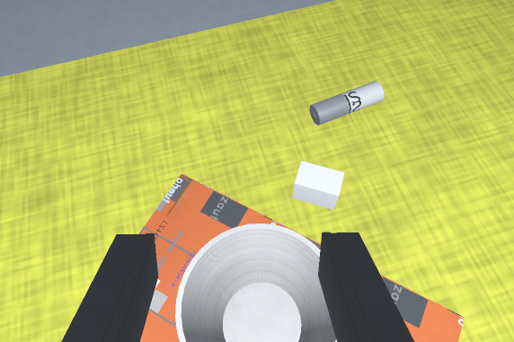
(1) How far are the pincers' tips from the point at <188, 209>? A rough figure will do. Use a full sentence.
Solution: The gap from the gripper tips to the point at <188, 209> is around 9 inches.
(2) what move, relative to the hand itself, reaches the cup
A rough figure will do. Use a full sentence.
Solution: Along the gripper's own axes, the cup is offset from the fingertips by 0 inches to the right, 5 inches down and 5 inches forward.
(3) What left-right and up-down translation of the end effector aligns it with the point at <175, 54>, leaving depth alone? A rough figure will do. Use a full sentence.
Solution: For the TCP to aim directly at the point at <175, 54>, the required in-plane correction is 3 inches to the left and 0 inches up.
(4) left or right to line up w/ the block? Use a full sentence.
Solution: Relative to the gripper, the block is on the right.
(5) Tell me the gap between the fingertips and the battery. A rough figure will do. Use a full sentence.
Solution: From the end effector fingertips to the battery it is 11 inches.
